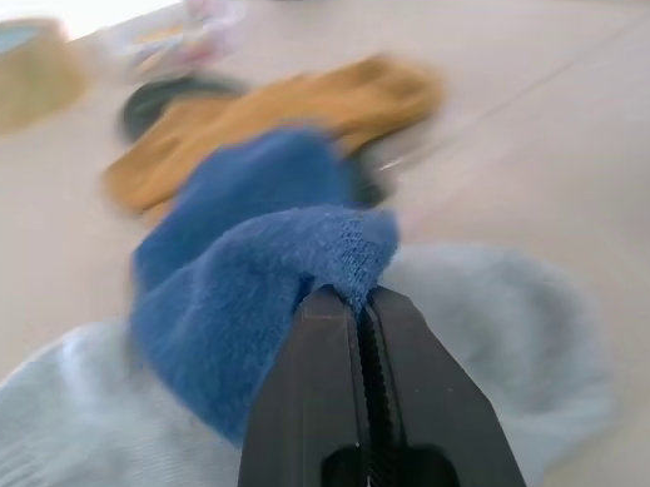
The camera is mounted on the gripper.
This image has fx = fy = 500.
pixel of the royal blue sock - [259, 276]
nearer item, pixel [128, 185] vs pixel [459, 264] - Pixel [459, 264]
pixel [284, 100] observed depth - 28 centimeters
